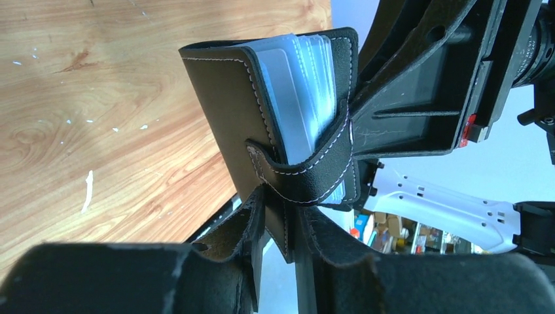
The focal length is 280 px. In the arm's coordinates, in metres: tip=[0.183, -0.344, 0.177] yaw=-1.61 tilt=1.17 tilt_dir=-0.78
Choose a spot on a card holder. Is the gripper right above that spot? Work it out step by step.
Card holder: at (297, 182)
Going straight down, the gripper lands at: (109, 163)
Offset right in the image ≈ -0.030 m (as if seen from straight overhead; perspective puts the point's pixel right of the landing spot)
Offset up in the image ≈ 0.014 m (as if seen from straight overhead; perspective puts the point's pixel below the landing spot)
Image right, in the arm's axes = (cos(yaw), sin(yaw)) = (cos(-1.61), sin(-1.61)) = (-0.039, -0.999)
Image up, in the arm's axes = (-sin(yaw), cos(yaw)) = (0.999, -0.039)
Move = offset right * image right + offset up * image up = -0.030 * (-0.039, -0.999) + 0.014 * (0.999, -0.039) = (0.015, 0.029) m
Target = tip + move = (0.183, -0.344) + (0.015, 0.029) = (0.198, -0.315) m
Distance to move = sqrt(0.015^2 + 0.029^2) = 0.033 m
Lined up (within 0.02 m)? 0.033 >= 0.02, so no
